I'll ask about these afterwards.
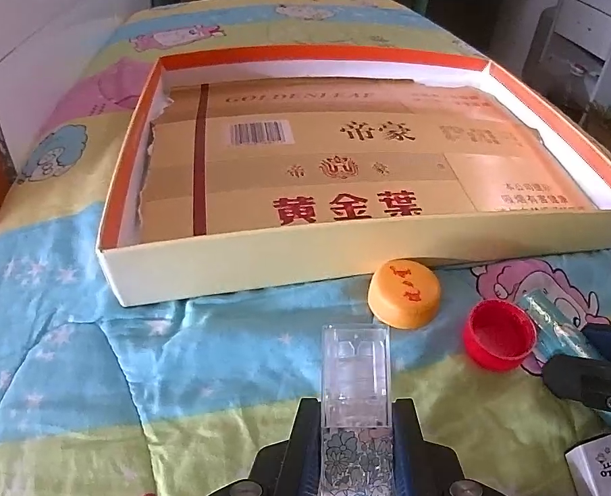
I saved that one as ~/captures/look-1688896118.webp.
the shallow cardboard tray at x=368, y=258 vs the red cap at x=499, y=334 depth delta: 2.4 cm
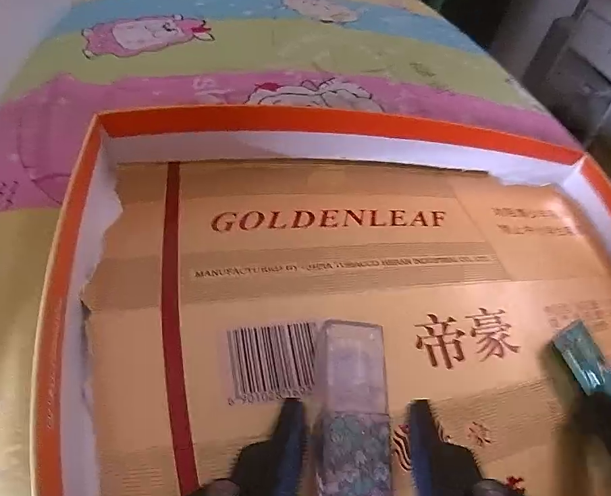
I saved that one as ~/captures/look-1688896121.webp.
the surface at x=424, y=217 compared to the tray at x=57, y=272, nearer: the tray at x=57, y=272
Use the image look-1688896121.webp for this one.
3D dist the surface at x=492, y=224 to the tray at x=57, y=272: 19.9 cm
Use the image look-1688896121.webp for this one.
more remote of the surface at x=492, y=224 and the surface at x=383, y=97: the surface at x=383, y=97
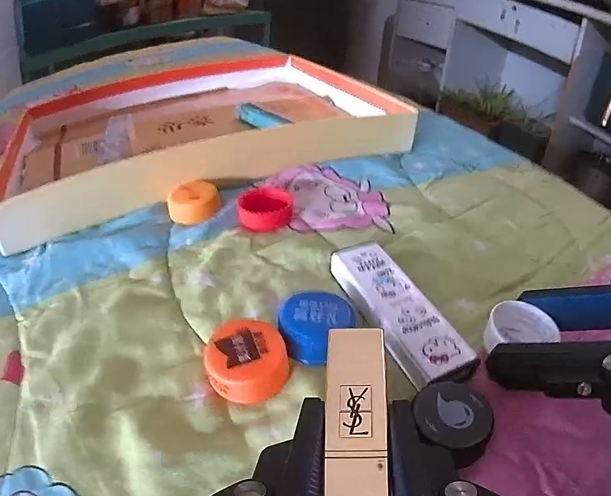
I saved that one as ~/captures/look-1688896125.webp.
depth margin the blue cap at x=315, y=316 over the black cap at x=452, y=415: 3.5 cm
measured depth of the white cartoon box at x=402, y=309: 15.8 cm
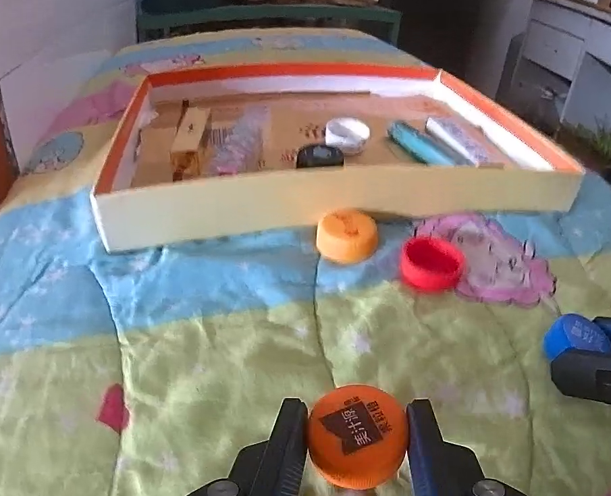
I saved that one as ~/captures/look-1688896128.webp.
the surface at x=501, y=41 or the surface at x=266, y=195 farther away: the surface at x=501, y=41
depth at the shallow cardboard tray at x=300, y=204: 20.5 cm
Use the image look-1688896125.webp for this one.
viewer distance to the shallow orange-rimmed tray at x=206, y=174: 24.2 cm
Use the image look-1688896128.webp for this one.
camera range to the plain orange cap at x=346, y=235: 19.3 cm
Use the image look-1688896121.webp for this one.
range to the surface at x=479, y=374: 14.1 cm
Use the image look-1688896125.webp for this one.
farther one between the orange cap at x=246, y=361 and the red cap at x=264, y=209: the red cap
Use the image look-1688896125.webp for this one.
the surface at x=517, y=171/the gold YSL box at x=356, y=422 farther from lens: the surface at x=517, y=171
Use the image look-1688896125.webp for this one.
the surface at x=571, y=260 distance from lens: 20.8 cm
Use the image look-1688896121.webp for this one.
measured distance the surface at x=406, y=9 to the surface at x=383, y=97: 33.2 cm
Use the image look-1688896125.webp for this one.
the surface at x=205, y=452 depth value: 11.9 cm
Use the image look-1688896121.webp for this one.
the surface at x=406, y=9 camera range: 50.6 cm
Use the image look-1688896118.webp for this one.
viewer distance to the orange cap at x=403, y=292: 16.1 cm
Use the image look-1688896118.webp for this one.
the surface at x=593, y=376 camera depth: 11.9 cm
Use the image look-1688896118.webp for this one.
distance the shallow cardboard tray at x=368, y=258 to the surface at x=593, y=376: 10.2 cm
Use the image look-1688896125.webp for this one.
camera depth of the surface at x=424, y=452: 8.8 cm
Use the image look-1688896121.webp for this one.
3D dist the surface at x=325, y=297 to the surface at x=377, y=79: 21.9 cm
